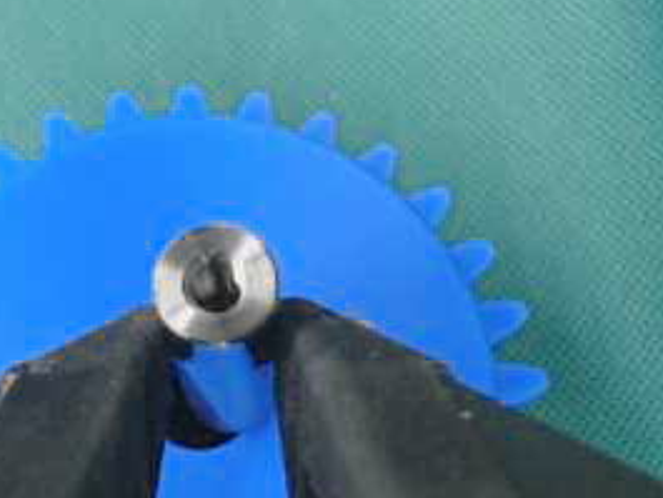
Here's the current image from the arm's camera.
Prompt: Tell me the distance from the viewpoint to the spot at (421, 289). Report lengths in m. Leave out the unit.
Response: 0.211

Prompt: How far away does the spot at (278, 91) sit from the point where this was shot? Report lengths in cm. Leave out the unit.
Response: 26.5

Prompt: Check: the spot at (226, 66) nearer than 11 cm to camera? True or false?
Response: false

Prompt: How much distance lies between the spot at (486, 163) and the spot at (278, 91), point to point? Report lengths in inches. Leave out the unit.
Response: 1.4

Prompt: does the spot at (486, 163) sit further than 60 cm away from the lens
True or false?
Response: false

